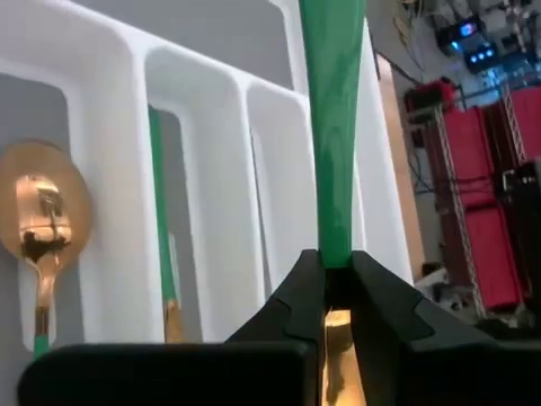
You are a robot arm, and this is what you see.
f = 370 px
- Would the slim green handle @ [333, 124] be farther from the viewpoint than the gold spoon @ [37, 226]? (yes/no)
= no
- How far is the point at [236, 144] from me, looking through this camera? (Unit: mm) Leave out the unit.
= 202
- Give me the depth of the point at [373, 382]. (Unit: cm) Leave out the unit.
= 6.8
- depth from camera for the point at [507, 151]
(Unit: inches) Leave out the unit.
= 71.5
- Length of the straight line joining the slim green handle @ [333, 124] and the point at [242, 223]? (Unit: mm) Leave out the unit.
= 116
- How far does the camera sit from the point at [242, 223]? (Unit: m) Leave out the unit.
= 0.197
